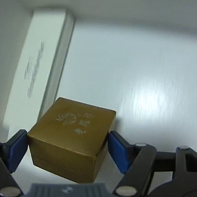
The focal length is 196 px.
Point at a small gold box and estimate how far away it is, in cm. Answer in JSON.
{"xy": [72, 129], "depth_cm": 13.0}
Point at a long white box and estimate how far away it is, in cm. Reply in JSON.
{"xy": [37, 66], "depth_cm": 22.8}
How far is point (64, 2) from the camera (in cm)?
19.5
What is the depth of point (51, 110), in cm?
14.6
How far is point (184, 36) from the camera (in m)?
0.18
